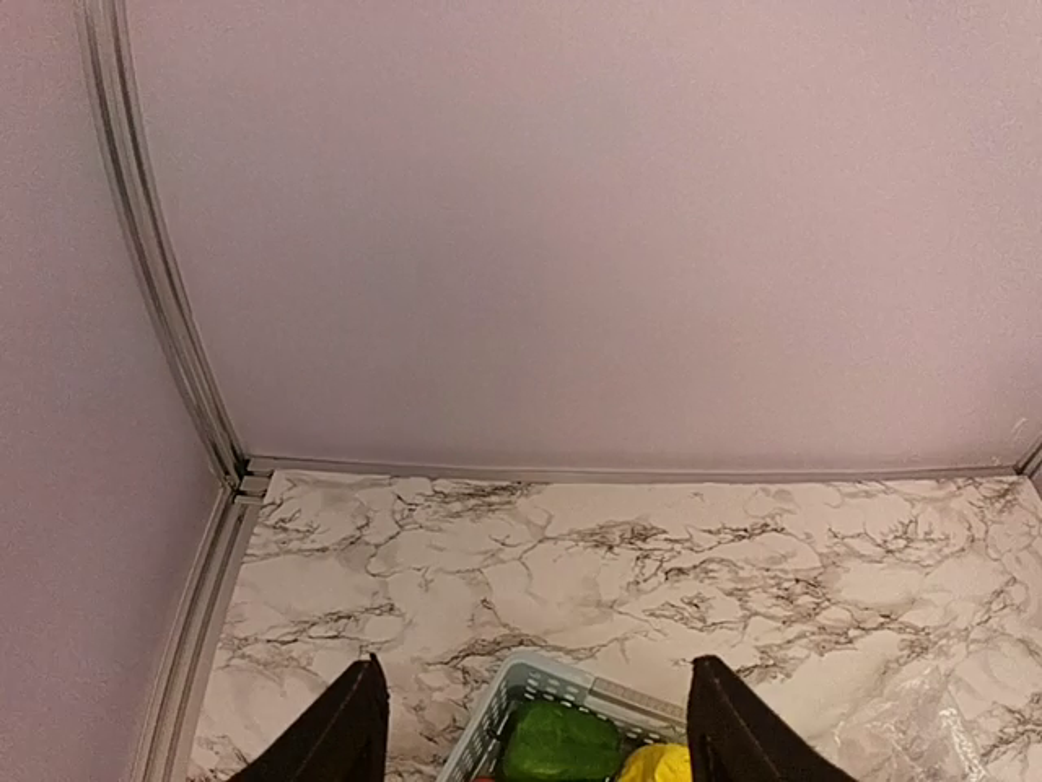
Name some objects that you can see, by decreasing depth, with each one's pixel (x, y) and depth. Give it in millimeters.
clear plastic bag: [914, 730], 378 mm
gray plastic basket: [642, 719], 351 mm

